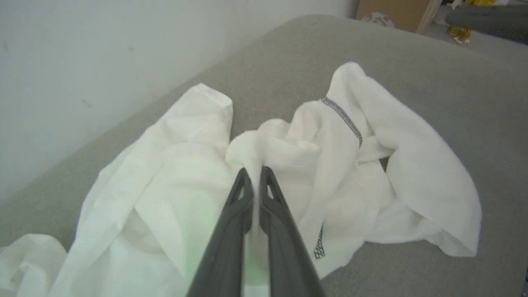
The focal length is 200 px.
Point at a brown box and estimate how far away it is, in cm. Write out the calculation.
Location: (406, 15)
Opposite edges: (356, 16), (433, 16)
Apparent size = 433 − 356 = 77 px
Real size ≈ 29.2 cm
Distance from the camera = focal length × real size / apparent size = 200 × 29.2 / 77 = 75.8 cm
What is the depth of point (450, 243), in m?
0.150
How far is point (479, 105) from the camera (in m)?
0.239
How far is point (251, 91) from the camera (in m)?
0.281
